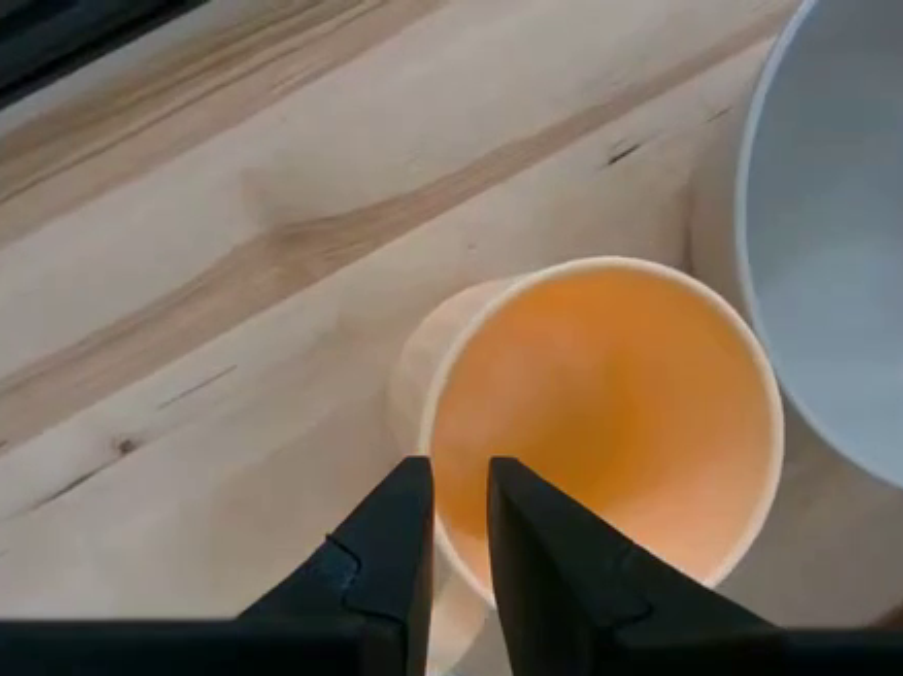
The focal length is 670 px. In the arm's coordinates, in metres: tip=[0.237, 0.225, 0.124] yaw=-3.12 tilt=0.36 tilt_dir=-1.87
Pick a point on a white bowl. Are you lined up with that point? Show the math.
White bowl: at (877, 227)
Spot straight below the gripper: (395, 429)
Error right in the picture: about 0.183 m
Error up in the picture: about 0.074 m
Picture right, in the arm's axes = (cos(yaw), sin(yaw)) = (cos(-3.12), sin(-3.12)) = (-1.000, -0.022)
Picture up, in the arm's axes = (-sin(yaw), cos(yaw)) = (0.022, -1.000)
Move = error right * picture right + error up * picture up = 0.183 * (-1.000, -0.022) + 0.074 * (0.022, -1.000) = (-0.181, -0.078) m
New position = tip + move = (0.237, 0.225) + (-0.181, -0.078) = (0.056, 0.147) m
Length of the move = sqrt((-0.181)^2 + (-0.078)^2) = 0.197 m
Lined up (within 0.02 m)? 0.197 >= 0.02, so no
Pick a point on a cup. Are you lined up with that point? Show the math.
Cup: at (582, 369)
Spot straight below the gripper: (395, 429)
Error right in the picture: about 0.058 m
Error up in the picture: about 0.021 m
Picture right, in the arm's axes = (cos(yaw), sin(yaw)) = (cos(-3.12), sin(-3.12)) = (-1.000, -0.022)
Picture up, in the arm's axes = (-sin(yaw), cos(yaw)) = (0.022, -1.000)
Move = error right * picture right + error up * picture up = 0.058 * (-1.000, -0.022) + 0.021 * (0.022, -1.000) = (-0.058, -0.022) m
New position = tip + move = (0.237, 0.225) + (-0.058, -0.022) = (0.179, 0.203) m
Length of the move = sqrt((-0.058)^2 + (-0.022)^2) = 0.062 m
Lined up (within 0.02 m)? 0.062 >= 0.02, so no
